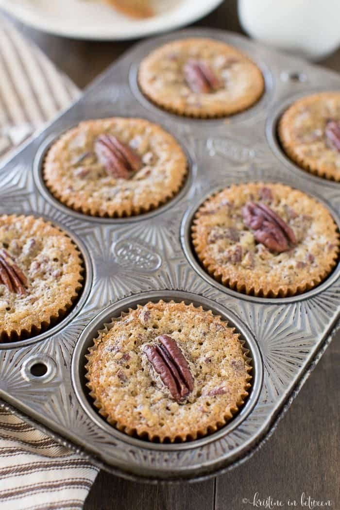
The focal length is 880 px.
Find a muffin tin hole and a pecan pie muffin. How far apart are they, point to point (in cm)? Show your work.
Muffin tin hole: pixel (132, 304), depth ≈ 35.1 cm
Pecan pie muffin: pixel (168, 373), depth ≈ 32.6 cm
Difference across the image ≈ 2.8 cm
Depth difference = 35.1 - 32.6 = 2.5 cm
Total distance = √(difference across the image² + depth difference²) = √(2.8² + 2.5²) = 3.8 cm
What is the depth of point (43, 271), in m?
0.36
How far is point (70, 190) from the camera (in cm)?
38.6
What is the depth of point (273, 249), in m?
0.37
